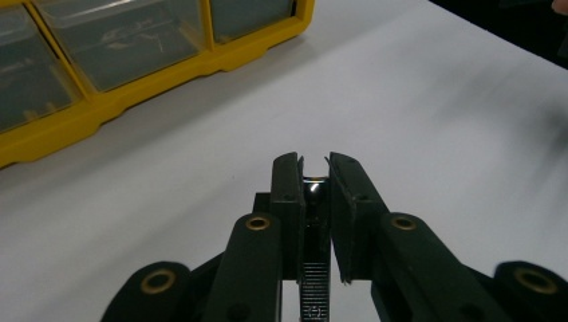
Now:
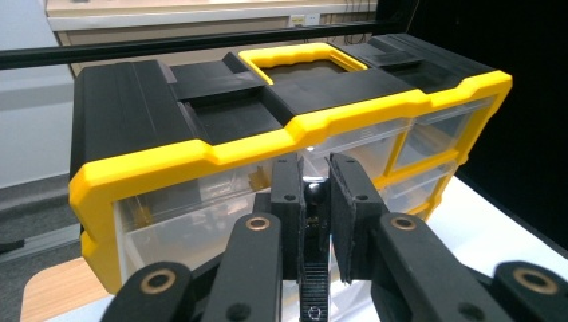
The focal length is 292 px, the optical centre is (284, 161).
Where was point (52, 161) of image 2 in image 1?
out of view
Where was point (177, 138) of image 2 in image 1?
out of view
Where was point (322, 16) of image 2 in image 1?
out of view
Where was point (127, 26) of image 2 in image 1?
out of view
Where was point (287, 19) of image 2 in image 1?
out of view
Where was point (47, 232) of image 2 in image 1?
out of view
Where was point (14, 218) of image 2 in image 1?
out of view
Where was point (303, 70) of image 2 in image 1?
out of view
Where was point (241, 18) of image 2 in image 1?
out of view
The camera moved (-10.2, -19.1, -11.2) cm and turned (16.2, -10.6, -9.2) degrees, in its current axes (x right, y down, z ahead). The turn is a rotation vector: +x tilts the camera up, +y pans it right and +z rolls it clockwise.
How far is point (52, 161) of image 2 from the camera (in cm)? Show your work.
Same point in image 1: out of view, so can't triangulate
Estimated depth ≈ 132.4 cm
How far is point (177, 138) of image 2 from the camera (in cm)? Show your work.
Same point in image 1: out of view, so can't triangulate
Estimated depth ≈ 17.2 cm
